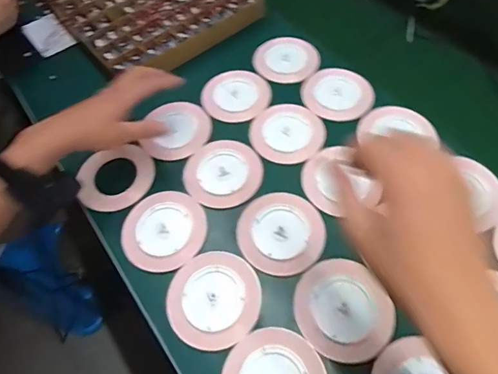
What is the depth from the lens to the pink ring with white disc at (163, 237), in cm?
50.3
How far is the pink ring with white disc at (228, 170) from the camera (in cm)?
54.7
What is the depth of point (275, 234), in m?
0.49
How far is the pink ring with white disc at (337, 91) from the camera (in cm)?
61.1
